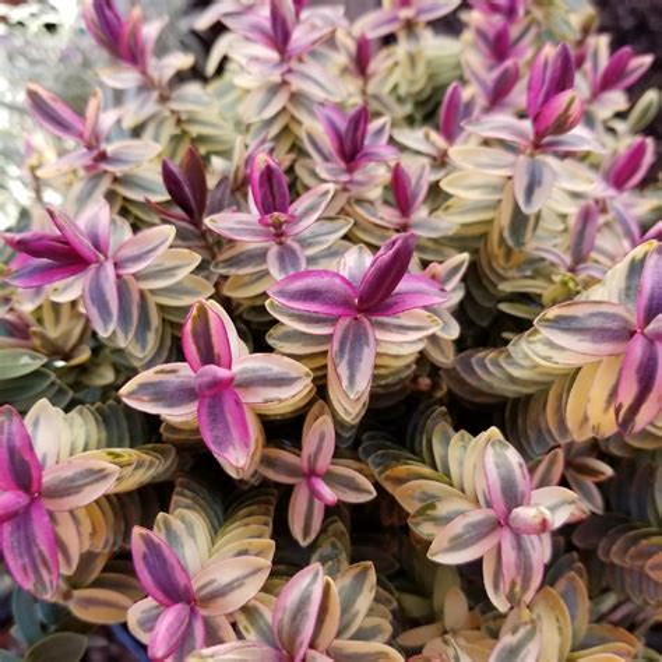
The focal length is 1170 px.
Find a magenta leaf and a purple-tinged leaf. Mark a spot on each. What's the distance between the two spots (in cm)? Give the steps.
Magenta leaf: pixel (316, 293), depth ≈ 24.7 cm
Purple-tinged leaf: pixel (587, 327), depth ≈ 24.2 cm
Offset in the image plane ≈ 5.7 cm
Depth offset = 24.7 - 24.2 = 0.5 cm
Straight-line distance = √(offset in the image plane² + depth offset²) = √(5.7² + 0.5²) = 5.7 cm
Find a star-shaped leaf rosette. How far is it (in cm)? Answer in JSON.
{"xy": [528, 144], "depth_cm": 30.0}
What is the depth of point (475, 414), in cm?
32.9
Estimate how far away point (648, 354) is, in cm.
23.8
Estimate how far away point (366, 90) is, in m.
0.381
